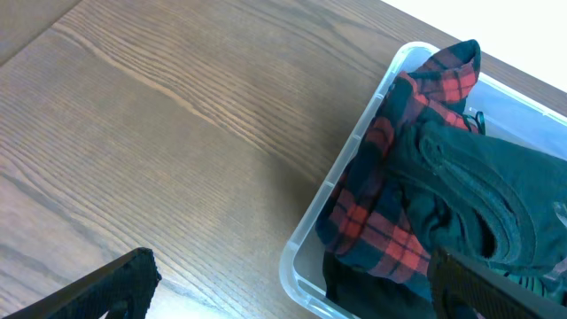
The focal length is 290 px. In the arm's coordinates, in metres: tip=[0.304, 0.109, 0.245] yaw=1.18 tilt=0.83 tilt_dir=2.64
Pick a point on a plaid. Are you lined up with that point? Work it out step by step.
Plaid: at (365, 233)
Spot straight below the gripper: (259, 268)
Error right in the picture ≈ 0.083 m
Error up in the picture ≈ 0.027 m
Picture right, in the arm's axes = (cos(yaw), sin(yaw)) = (cos(1.18), sin(1.18)) = (0.381, 0.925)
Picture up, in the arm's axes = (-sin(yaw), cos(yaw)) = (-0.925, 0.381)
Move = error right * picture right + error up * picture up = 0.083 * (0.381, 0.925) + 0.027 * (-0.925, 0.381) = (0.007, 0.087) m
Goal = tip + move = (0.304, 0.109) + (0.007, 0.087) = (0.311, 0.196) m
Distance to move = sqrt(0.007^2 + 0.087^2) = 0.087 m
Lined up (within 0.02 m)? 0.087 >= 0.02, so no
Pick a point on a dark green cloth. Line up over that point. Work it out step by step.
Dark green cloth: at (485, 185)
Spot straight below the gripper: (259, 268)
Error right in the picture ≈ 0.160 m
Error up in the picture ≈ 0.056 m
Picture right, in the arm's axes = (cos(yaw), sin(yaw)) = (cos(1.18), sin(1.18)) = (0.381, 0.925)
Picture up, in the arm's axes = (-sin(yaw), cos(yaw)) = (-0.925, 0.381)
Move = error right * picture right + error up * picture up = 0.160 * (0.381, 0.925) + 0.056 * (-0.925, 0.381) = (0.009, 0.169) m
Goal = tip + move = (0.304, 0.109) + (0.009, 0.169) = (0.313, 0.278) m
Distance to move = sqrt(0.009^2 + 0.169^2) = 0.169 m
Lined up already (within 0.02 m)? 0.169 >= 0.02, so no
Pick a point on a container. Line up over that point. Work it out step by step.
Container: at (520, 120)
Spot straight below the gripper: (259, 268)
Error right in the picture ≈ 0.261 m
Error up in the picture ≈ 0.142 m
Picture right, in the arm's axes = (cos(yaw), sin(yaw)) = (cos(1.18), sin(1.18)) = (0.381, 0.925)
Picture up, in the arm's axes = (-sin(yaw), cos(yaw)) = (-0.925, 0.381)
Move = error right * picture right + error up * picture up = 0.261 * (0.381, 0.925) + 0.142 * (-0.925, 0.381) = (-0.032, 0.296) m
Goal = tip + move = (0.304, 0.109) + (-0.032, 0.296) = (0.272, 0.405) m
Distance to move = sqrt((-0.032)^2 + 0.296^2) = 0.298 m
Lined up already (within 0.02 m)? 0.298 >= 0.02, so no
